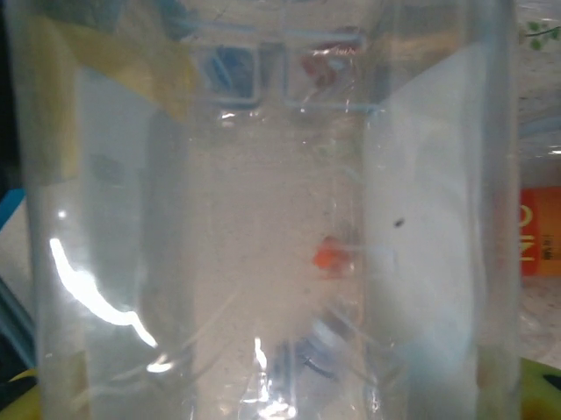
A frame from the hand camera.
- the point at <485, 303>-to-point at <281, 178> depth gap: 71 mm
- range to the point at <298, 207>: 317 mm
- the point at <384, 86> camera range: 310 mm
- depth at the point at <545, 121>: 277 mm
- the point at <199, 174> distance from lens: 321 mm
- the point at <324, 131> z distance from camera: 321 mm
